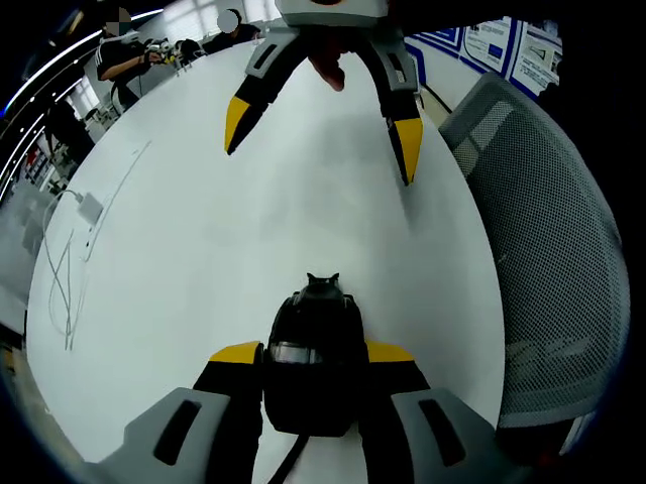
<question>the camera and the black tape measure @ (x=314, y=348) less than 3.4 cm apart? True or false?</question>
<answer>False.</answer>
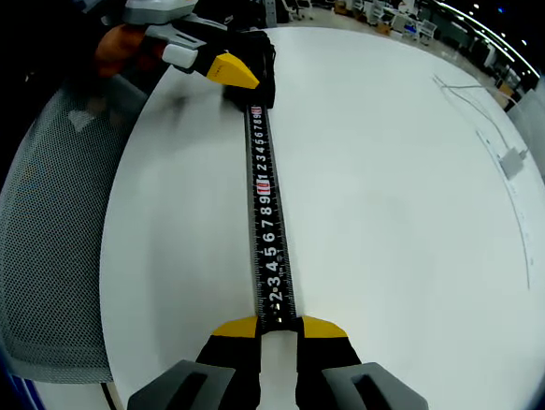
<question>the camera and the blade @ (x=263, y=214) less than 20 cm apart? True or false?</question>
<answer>True.</answer>
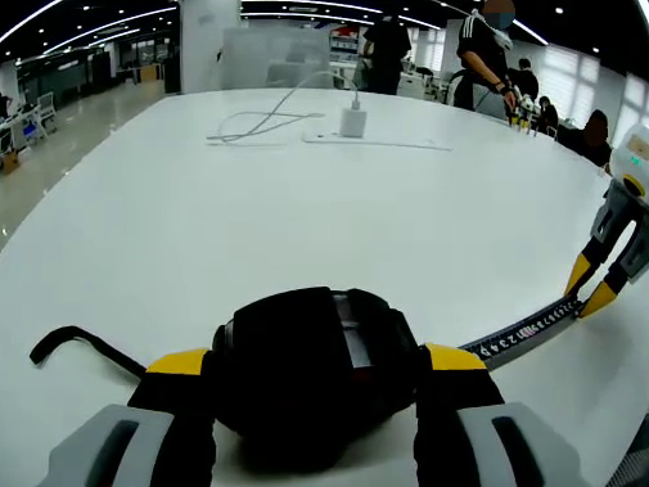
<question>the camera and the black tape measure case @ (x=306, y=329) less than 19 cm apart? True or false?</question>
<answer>True.</answer>
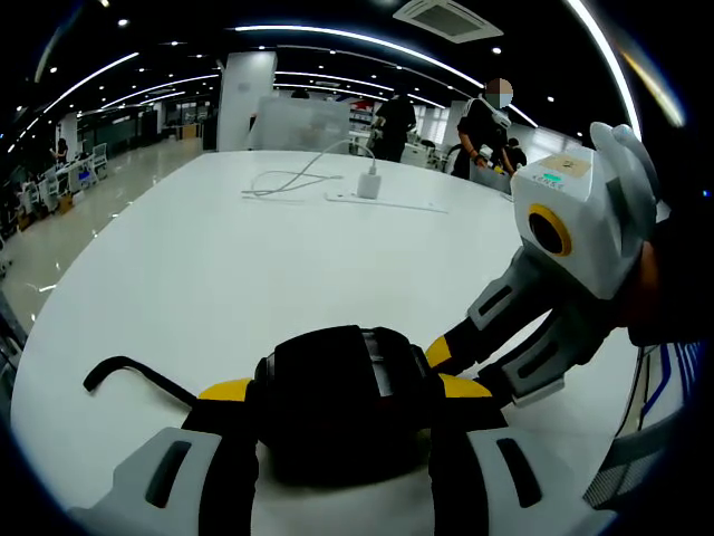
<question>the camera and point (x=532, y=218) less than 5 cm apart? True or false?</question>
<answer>False.</answer>
